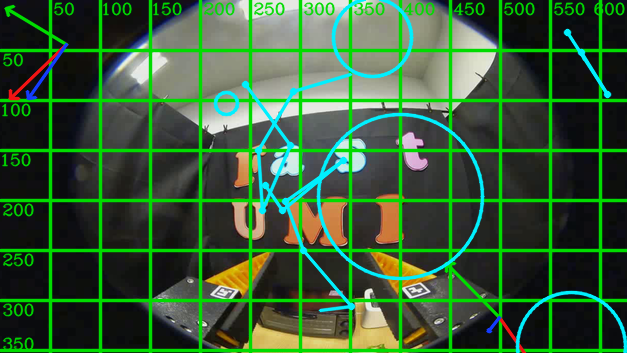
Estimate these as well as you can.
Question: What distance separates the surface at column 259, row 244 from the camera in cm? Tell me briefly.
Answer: It's about 84.2 cm away.

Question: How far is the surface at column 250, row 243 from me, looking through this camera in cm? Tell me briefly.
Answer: I'd estimate 85.5 cm.

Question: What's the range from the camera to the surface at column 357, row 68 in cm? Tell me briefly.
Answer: Estimated at 191.7 cm.

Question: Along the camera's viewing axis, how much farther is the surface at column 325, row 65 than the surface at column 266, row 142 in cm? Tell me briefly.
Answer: That's about 78.2 cm.

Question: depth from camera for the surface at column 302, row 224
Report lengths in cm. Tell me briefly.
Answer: I'd say 83.2 cm.

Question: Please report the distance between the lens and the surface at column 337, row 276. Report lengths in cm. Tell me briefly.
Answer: The surface at column 337, row 276 sits about 69.7 cm away.

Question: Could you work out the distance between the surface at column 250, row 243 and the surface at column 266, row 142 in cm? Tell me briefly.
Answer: It's about 74.1 cm.

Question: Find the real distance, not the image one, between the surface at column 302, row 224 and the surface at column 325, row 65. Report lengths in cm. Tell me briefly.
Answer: I get 235.7 cm.

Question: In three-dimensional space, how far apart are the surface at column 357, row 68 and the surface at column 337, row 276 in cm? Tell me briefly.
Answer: Roughly 274.7 cm in a straight line.

